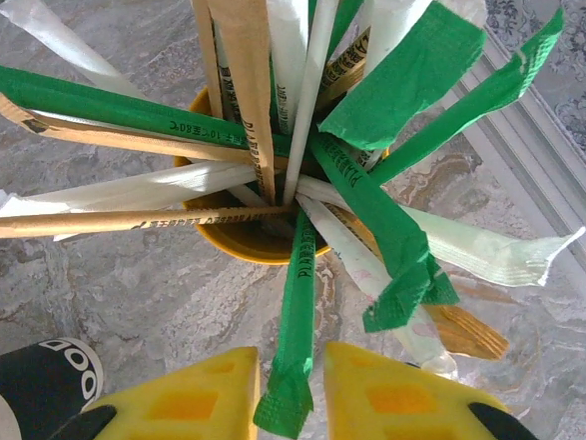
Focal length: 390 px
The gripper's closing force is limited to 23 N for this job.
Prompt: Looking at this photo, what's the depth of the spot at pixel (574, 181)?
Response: 28.8 cm

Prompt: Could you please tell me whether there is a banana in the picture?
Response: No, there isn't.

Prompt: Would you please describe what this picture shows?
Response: A yellow gripper is reaching towards a yellow container full of green, white and brown paper-wrapped sticks or straws on a grey marbled surface, with a dark cup-like object at the lower left.

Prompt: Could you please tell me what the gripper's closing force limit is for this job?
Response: The closing force limit is 23 N.

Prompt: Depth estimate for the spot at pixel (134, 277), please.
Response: 30.1 cm

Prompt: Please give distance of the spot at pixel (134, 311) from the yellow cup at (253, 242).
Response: 16.6 cm

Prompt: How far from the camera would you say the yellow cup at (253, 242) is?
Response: 18.9 cm

